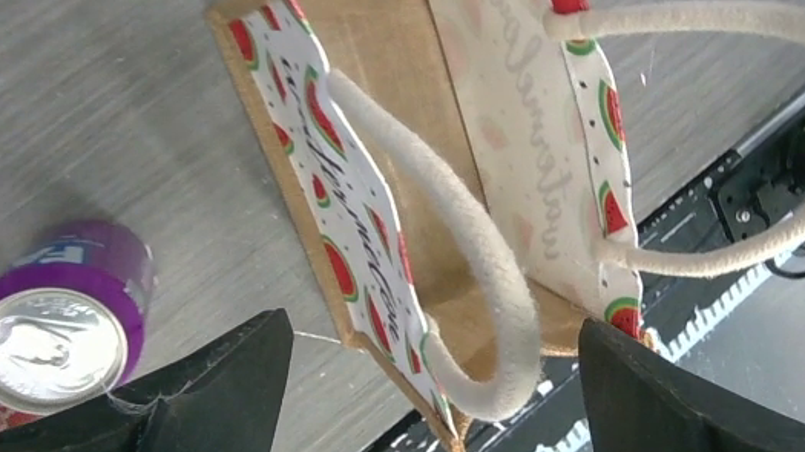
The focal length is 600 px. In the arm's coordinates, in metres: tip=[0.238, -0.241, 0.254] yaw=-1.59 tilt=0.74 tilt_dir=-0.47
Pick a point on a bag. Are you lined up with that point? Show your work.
Bag: at (463, 43)
Where the gripper would land if lowered vertically: (292, 197)
Offset right in the image ≈ 0.100 m
Offset up in the image ≈ 0.092 m
Image right, in the arm's axes = (cos(yaw), sin(yaw)) = (cos(-1.59), sin(-1.59)) = (-0.019, -1.000)
Image up, in the arm's axes = (-sin(yaw), cos(yaw)) = (1.000, -0.019)
Move = offset right · image right + offset up · image up = 0.100 · (-0.019, -1.000) + 0.092 · (1.000, -0.019) = (0.090, -0.102) m
Target = tip + move = (0.238, -0.241) + (0.090, -0.102) = (0.328, -0.343) m
Distance to move = √(0.090² + (-0.102)²) = 0.136 m
Lined up (within 0.02 m)? 0.136 ≥ 0.02, so no
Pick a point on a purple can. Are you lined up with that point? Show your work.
Purple can: at (54, 331)
Where the gripper would land if lowered vertically: (292, 197)
Offset right in the image ≈ -0.109 m
Offset up in the image ≈ -0.034 m
Image right, in the arm's axes = (cos(yaw), sin(yaw)) = (cos(-1.59), sin(-1.59)) = (-0.019, -1.000)
Image up, in the arm's axes = (-sin(yaw), cos(yaw)) = (1.000, -0.019)
Move = offset right · image right + offset up · image up = -0.109 · (-0.019, -1.000) + (-0.034) · (1.000, -0.019) = (-0.032, 0.110) m
Target = tip + move = (0.238, -0.241) + (-0.032, 0.110) = (0.206, -0.131) m
Distance to move = √((-0.032)² + 0.110²) = 0.115 m
Lined up (within 0.02 m)? 0.115 ≥ 0.02, so no
